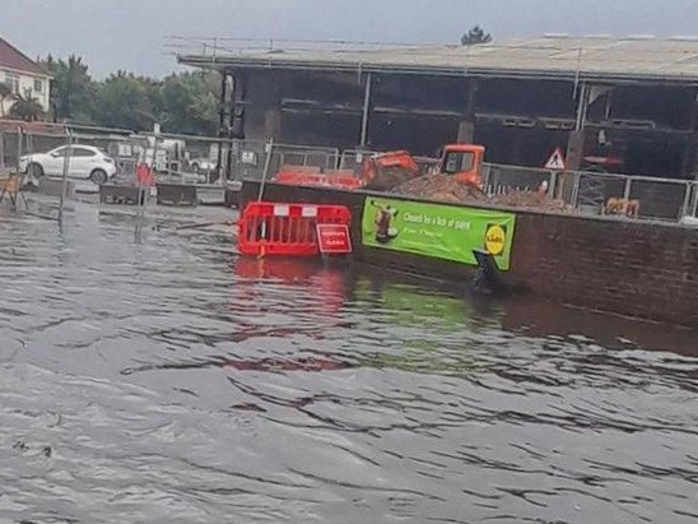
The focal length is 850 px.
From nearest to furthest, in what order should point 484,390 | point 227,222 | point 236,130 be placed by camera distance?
point 484,390 < point 227,222 < point 236,130

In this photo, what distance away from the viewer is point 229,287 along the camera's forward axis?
12.7m

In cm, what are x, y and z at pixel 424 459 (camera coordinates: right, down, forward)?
(52, 137, 588)

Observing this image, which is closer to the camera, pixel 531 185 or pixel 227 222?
pixel 531 185

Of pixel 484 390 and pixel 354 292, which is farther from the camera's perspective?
pixel 354 292

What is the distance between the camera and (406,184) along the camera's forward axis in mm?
18548

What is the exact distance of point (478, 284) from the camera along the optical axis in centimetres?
1452

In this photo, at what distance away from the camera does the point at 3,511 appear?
431cm

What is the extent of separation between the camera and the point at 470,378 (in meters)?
8.32

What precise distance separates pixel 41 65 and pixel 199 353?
7559 centimetres

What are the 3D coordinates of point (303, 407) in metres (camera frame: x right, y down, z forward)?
(-0.37, 1.17, 6.81)

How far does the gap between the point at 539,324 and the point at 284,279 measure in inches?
168

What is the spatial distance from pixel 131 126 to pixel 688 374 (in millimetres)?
73806

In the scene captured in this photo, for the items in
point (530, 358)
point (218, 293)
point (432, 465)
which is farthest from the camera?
point (218, 293)

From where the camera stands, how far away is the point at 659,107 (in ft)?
111

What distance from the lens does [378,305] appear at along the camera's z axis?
12.3 m

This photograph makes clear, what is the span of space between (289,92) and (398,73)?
5990mm

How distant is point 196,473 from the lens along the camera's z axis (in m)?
5.14

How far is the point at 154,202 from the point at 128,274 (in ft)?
51.2

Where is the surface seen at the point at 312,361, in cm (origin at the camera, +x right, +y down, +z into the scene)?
(-36, 98, 838)

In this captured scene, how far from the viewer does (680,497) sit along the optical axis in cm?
560

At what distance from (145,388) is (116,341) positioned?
5.75 feet

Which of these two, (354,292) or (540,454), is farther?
(354,292)
